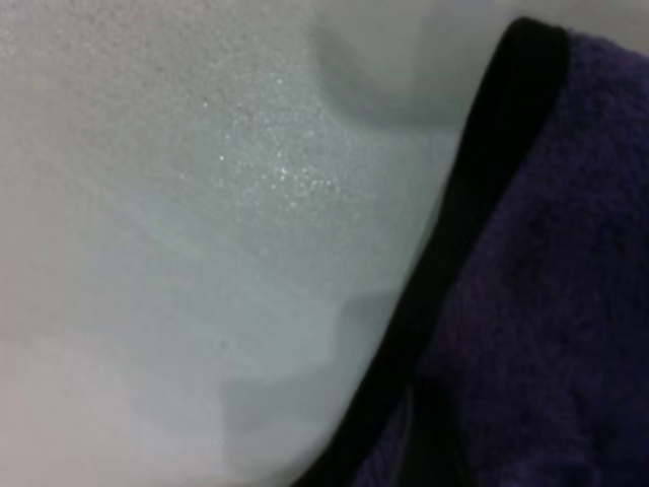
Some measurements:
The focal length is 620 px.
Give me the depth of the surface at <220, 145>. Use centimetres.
12.4 centimetres
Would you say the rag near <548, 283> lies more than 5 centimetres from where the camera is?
yes
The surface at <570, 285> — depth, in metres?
0.117 metres
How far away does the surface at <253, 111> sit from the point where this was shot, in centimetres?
12.2 centimetres
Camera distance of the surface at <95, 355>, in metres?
0.134 metres
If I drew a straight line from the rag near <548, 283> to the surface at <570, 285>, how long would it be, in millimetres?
4 millimetres
